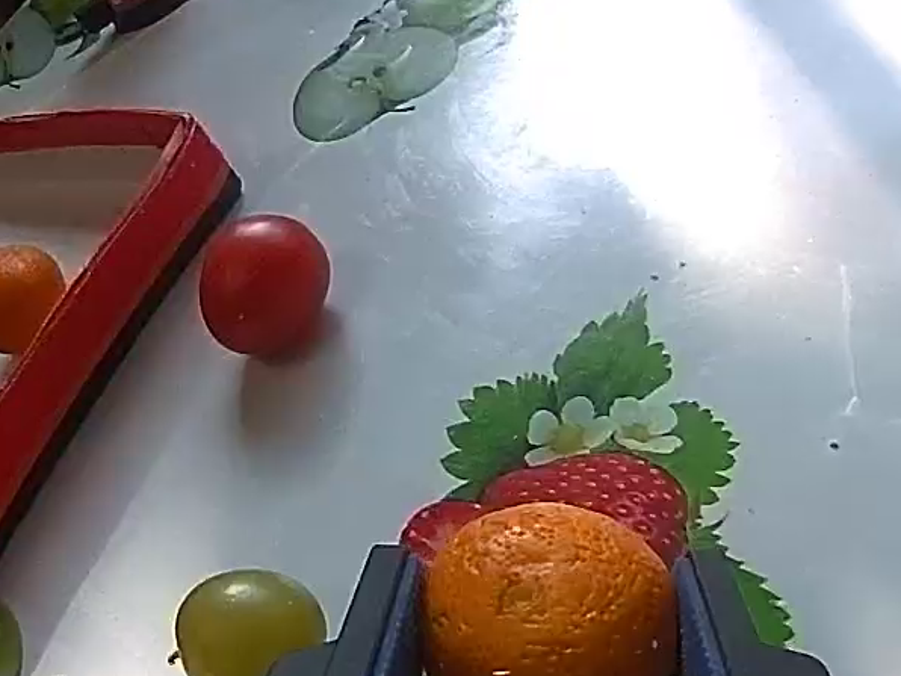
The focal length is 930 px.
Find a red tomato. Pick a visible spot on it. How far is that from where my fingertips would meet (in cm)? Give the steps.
Where the fingertips would meet: pixel (549, 590), depth ≈ 12.9 cm
Red tomato: pixel (260, 279), depth ≈ 20.9 cm
Ahead = object depth − fingertip depth = 20.9 − 12.9 = 8.0 cm
Right of the fingertips ≈ -6.6 cm
Down from the fingertips ≈ -4.9 cm
Straight-line distance = √(ahead² + right² + down²) = √(8.0² + (-6.6)² + (-4.9)²) = 11.5 cm
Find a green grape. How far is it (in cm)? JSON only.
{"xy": [244, 619], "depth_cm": 15.3}
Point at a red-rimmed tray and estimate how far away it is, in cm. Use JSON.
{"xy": [185, 189], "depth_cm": 25.1}
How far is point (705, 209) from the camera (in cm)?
20.8
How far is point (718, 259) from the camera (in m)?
0.20
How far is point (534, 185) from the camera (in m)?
0.23
